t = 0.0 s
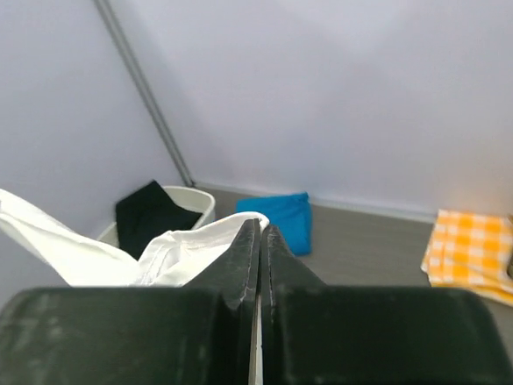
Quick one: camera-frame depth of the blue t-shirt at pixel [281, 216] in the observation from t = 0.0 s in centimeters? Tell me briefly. Looks like 89.4 cm.
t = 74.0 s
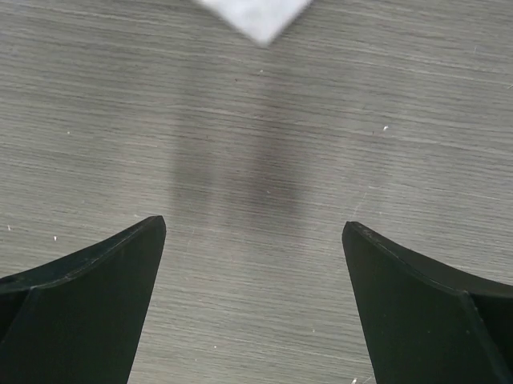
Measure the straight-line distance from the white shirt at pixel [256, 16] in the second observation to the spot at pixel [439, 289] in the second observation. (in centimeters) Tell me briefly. Roughly 19.5 cm.
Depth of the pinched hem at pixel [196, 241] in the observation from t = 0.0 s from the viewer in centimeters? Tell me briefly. Roughly 22.9 cm from the viewpoint.
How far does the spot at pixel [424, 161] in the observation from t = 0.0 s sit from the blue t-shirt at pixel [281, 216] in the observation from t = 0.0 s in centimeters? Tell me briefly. I'd say 36.6 cm.
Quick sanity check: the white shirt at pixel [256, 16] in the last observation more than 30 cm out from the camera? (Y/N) N.
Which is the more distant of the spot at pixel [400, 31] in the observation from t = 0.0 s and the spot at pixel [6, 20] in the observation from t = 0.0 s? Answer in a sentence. The spot at pixel [6, 20] in the observation from t = 0.0 s is further.
